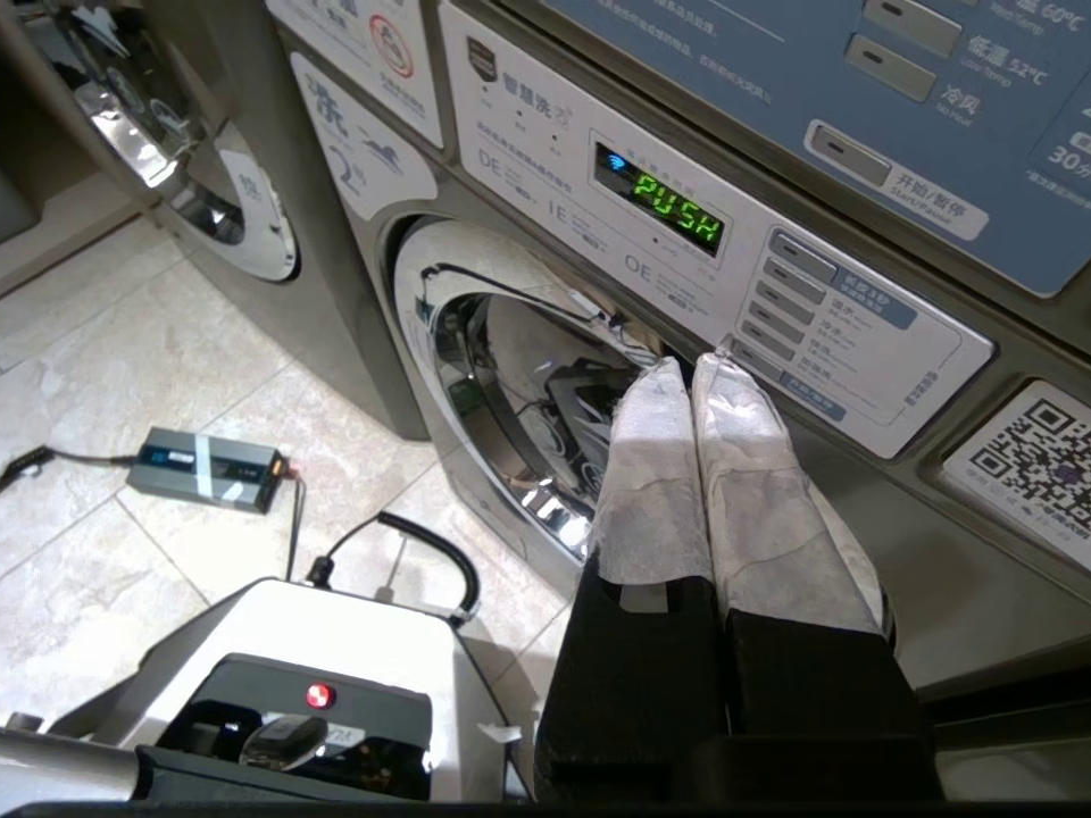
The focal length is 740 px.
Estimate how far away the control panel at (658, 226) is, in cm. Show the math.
Real span ~ 27.7 cm
Edge pixels: (453, 99), (944, 404)
Apparent span = sqrt((944 - 453)**2 + (404 - 99)**2) = 578 px
Depth = focal length * real span / apparent span = 740 * 27.7 / 578 = 35.5 cm
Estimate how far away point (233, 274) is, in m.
1.14
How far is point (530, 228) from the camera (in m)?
0.41
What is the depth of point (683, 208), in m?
0.32
